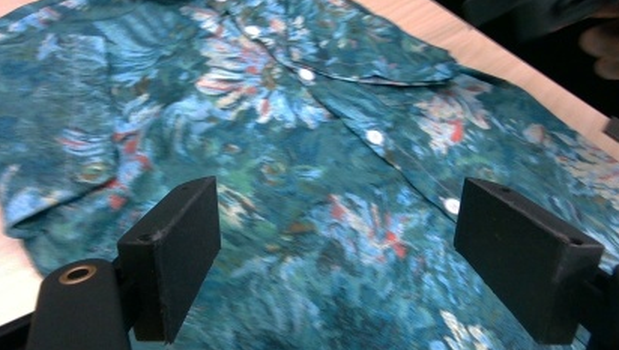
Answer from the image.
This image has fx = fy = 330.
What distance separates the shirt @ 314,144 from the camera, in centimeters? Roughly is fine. 23 centimeters.
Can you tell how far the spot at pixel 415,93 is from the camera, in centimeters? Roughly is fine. 30 centimeters.
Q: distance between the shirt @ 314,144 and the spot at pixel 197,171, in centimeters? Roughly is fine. 8 centimeters.
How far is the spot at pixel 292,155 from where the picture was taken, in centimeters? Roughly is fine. 22 centimeters.
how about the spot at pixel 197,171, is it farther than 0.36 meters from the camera No.
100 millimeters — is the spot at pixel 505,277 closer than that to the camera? Yes.
